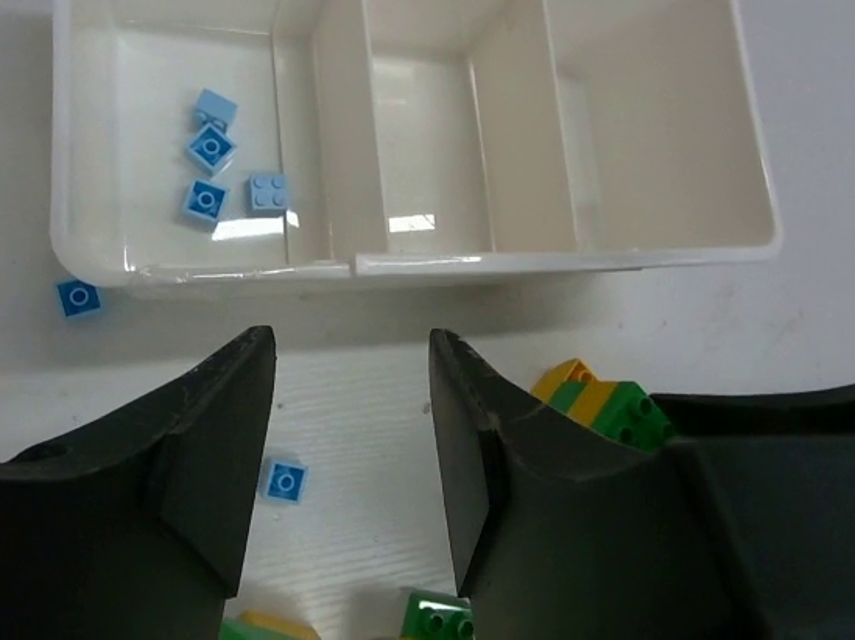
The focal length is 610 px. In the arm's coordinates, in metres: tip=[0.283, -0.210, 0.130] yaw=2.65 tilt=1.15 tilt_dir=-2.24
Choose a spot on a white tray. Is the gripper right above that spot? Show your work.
White tray: at (723, 95)
Going straight down, the gripper lands at: (266, 373)
Error right in the picture ≈ 0.189 m
Error up in the picture ≈ 0.123 m
Picture right, in the arm's axes = (cos(yaw), sin(yaw)) = (cos(2.65), sin(2.65)) = (-0.882, 0.472)
Picture up, in the arm's axes = (-sin(yaw), cos(yaw)) = (-0.472, -0.882)
Move = error right × picture right + error up × picture up = 0.189 × (-0.882, 0.472) + 0.123 × (-0.472, -0.882) = (-0.225, -0.019) m
Target = tip + move = (0.283, -0.210) + (-0.225, -0.019) = (0.058, -0.229) m
Length of the move = √((-0.225)² + (-0.019)²) = 0.226 m
Lined up (within 0.02 m)? 0.226 ≥ 0.02, so no
